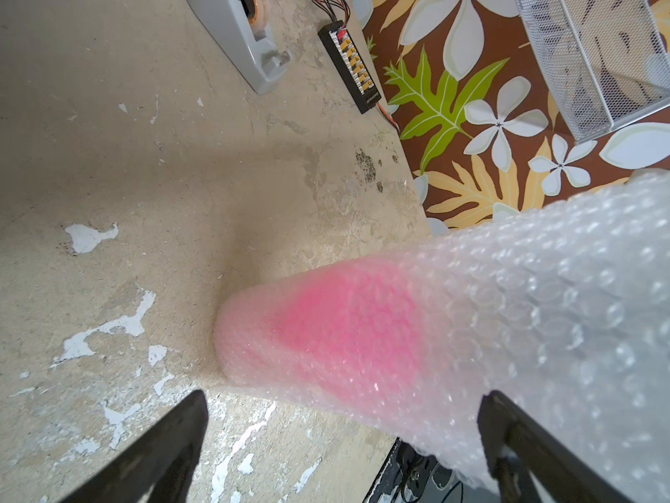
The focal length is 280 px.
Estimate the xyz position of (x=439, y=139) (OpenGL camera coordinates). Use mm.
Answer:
(231, 233, -612)

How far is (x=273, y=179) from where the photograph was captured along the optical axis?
0.35 m

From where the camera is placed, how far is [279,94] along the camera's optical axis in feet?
1.24

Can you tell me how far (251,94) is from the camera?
348 mm

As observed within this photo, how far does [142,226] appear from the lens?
0.24 meters

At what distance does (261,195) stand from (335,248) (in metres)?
0.12

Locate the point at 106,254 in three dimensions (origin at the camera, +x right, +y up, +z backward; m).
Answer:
(-0.177, -0.002, -0.225)

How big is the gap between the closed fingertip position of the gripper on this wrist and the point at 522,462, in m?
0.05

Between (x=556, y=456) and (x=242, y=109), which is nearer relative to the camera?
(x=556, y=456)

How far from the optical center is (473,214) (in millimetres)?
618

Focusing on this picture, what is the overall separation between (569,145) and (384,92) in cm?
39.0

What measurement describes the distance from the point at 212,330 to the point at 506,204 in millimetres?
583

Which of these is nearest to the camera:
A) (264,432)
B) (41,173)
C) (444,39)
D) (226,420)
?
(41,173)

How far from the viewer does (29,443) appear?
183 mm

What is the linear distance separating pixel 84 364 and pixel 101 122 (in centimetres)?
17.7

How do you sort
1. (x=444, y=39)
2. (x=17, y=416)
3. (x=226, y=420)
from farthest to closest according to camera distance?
(x=444, y=39) > (x=226, y=420) > (x=17, y=416)

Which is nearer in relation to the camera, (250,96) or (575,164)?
(250,96)

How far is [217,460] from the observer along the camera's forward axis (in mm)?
251

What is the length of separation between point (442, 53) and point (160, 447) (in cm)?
69.1

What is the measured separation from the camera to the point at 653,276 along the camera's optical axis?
0.280 ft

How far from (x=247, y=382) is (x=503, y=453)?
207 mm

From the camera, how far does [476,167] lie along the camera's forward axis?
0.58 meters

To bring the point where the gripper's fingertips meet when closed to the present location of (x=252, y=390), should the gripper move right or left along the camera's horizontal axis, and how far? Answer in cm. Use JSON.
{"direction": "left", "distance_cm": 7.4}

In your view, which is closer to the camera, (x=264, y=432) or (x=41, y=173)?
(x=41, y=173)

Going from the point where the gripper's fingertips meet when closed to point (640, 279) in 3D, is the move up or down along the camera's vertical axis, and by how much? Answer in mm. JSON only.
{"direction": "up", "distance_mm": 41}

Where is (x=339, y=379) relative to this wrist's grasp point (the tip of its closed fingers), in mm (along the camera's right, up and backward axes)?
(-1, -19, -66)

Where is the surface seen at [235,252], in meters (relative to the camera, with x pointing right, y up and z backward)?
(-0.103, 0.000, -0.298)
